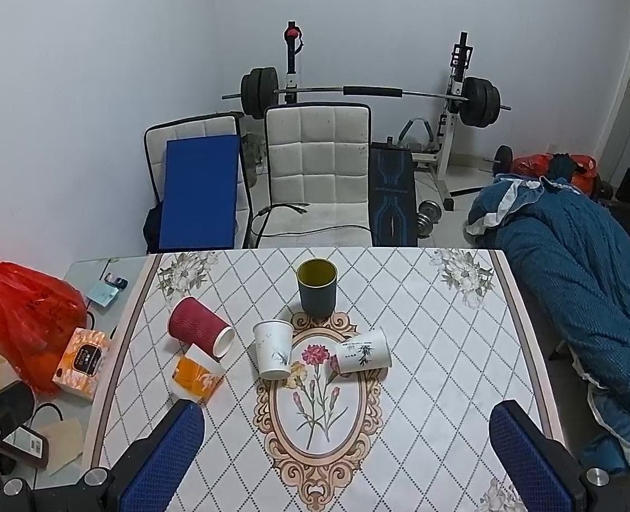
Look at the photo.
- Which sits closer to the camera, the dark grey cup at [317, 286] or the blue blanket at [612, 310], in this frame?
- the dark grey cup
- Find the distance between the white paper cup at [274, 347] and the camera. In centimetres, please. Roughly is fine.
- roughly 56 centimetres
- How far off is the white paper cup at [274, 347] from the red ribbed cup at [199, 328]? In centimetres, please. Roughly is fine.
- roughly 14 centimetres
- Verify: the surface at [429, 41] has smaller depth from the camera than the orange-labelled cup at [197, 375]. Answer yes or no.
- no
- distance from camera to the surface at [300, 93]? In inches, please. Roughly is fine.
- roughly 79 inches
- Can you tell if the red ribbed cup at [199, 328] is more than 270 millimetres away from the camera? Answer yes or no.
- yes
